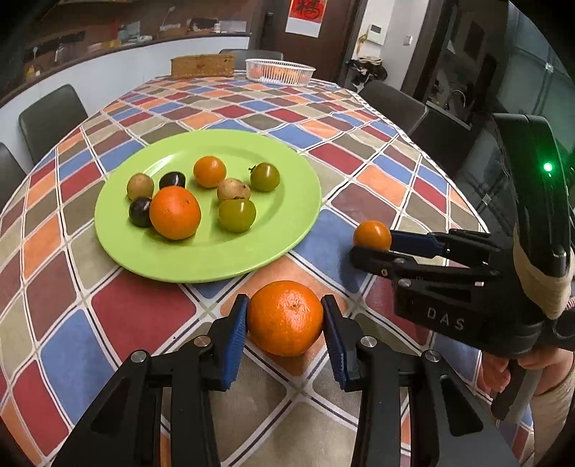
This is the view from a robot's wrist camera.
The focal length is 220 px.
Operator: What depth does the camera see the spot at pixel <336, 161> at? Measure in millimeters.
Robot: 287 mm
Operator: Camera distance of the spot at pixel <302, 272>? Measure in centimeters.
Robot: 16.6 cm
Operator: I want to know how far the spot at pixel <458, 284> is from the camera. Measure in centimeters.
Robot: 8.2 cm
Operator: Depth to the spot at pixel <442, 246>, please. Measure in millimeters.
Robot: 143 mm
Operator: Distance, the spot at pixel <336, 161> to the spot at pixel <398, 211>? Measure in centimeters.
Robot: 10.9 cm
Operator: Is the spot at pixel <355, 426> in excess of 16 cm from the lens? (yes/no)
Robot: no
